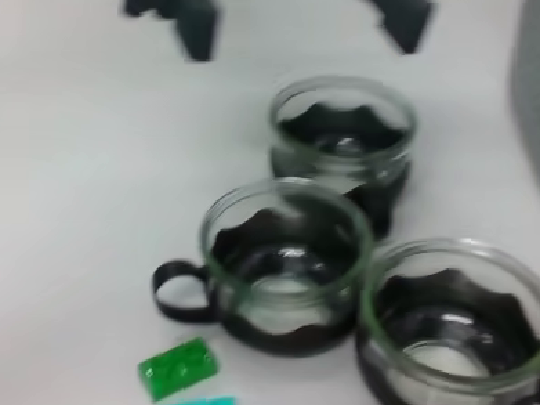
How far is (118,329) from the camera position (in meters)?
0.391

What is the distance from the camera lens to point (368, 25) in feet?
1.963

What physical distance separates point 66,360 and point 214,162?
15.4 cm

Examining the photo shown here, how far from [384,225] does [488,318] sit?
6.9 cm

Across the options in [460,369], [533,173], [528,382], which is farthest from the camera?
[533,173]

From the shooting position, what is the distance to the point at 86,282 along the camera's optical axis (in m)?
0.413

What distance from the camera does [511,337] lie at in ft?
1.204

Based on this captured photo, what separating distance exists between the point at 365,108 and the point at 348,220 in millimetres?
99

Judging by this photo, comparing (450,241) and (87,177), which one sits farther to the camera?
(87,177)

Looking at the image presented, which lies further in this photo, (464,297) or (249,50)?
(249,50)

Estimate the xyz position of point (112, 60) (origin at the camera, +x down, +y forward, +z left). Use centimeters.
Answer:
(-9.8, 56.8, 10.8)

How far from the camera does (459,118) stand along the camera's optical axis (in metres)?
0.513

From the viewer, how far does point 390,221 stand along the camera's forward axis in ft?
1.384

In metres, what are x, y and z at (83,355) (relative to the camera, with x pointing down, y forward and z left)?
(0.070, 0.379, 0.085)

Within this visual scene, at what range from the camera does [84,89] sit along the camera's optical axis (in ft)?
1.778

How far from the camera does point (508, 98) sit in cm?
52.5

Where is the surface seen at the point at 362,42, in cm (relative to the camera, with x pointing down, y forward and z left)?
(-11.1, 58.2, -6.4)

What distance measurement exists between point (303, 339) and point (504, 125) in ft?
0.715

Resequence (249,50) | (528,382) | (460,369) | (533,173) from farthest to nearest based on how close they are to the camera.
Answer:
(249,50)
(533,173)
(460,369)
(528,382)

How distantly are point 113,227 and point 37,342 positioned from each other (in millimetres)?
81

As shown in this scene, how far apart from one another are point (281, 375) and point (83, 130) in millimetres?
217

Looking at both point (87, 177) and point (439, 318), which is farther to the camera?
point (87, 177)

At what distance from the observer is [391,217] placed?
444mm
